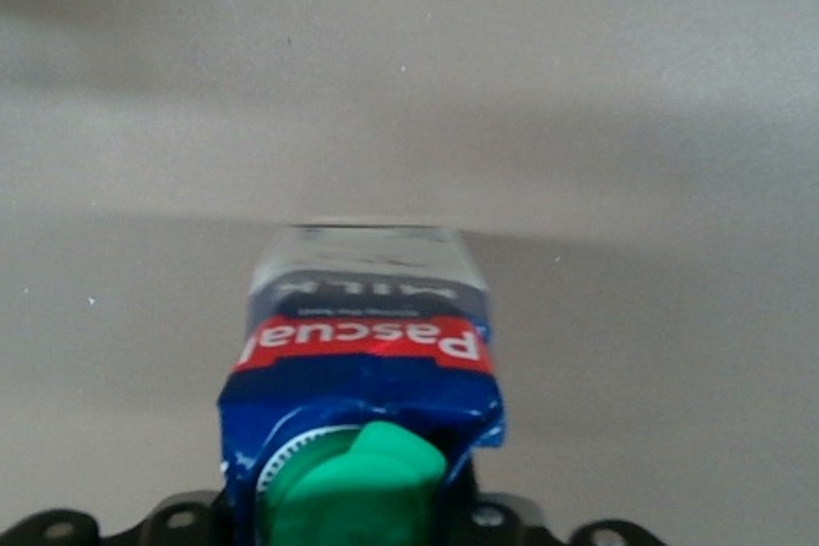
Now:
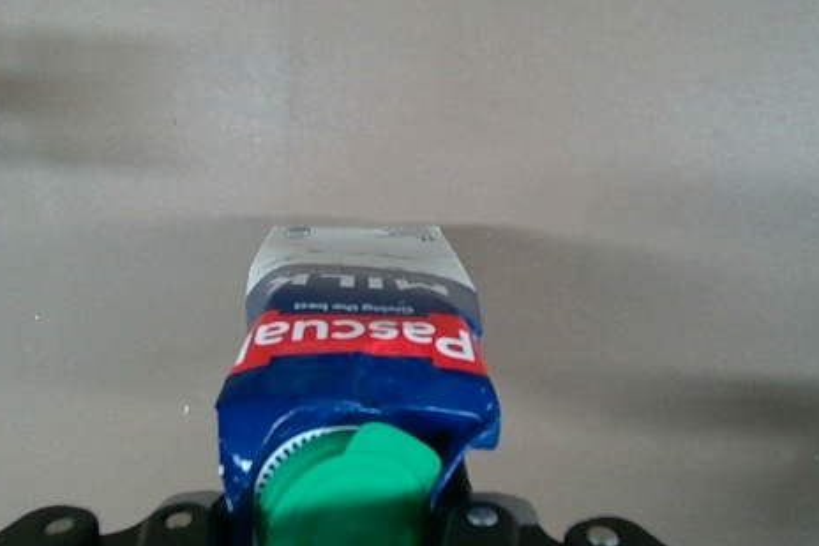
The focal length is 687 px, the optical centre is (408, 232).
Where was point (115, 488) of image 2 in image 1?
hidden
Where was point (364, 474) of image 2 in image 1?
moved
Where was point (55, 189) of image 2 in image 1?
[116, 130]
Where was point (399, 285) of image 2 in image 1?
moved
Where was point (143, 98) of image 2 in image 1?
[242, 6]
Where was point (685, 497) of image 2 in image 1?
out of view
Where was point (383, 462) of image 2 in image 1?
moved
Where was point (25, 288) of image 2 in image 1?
[74, 261]
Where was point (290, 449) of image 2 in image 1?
moved
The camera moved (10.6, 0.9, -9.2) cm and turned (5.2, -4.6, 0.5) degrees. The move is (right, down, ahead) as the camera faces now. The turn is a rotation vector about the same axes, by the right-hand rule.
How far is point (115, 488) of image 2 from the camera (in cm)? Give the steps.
Match in image 1: hidden, so can't triangulate
Estimated depth ≈ 42.7 cm
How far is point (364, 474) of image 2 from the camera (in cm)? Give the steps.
Match in image 1: it moved, so can't triangulate
Estimated depth ≈ 11.3 cm
